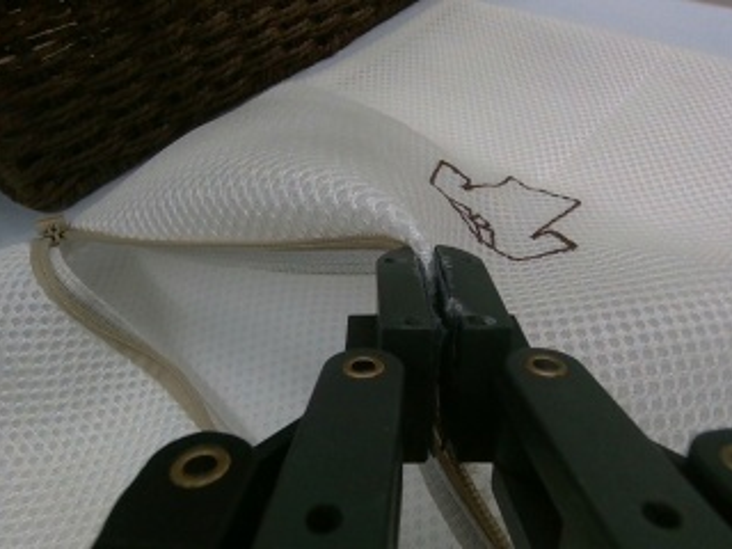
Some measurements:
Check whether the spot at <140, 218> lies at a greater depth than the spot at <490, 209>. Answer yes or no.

No.

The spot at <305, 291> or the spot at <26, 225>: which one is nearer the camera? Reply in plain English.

The spot at <305, 291> is closer.

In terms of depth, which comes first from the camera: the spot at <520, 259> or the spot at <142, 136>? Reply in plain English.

It's the spot at <520, 259>.

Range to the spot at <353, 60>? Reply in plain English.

It's roughly 306 millimeters from the lens.

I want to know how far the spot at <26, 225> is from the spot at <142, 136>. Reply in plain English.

Approximately 67 millimeters.

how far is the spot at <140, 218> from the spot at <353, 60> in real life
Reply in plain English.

Around 189 millimeters.

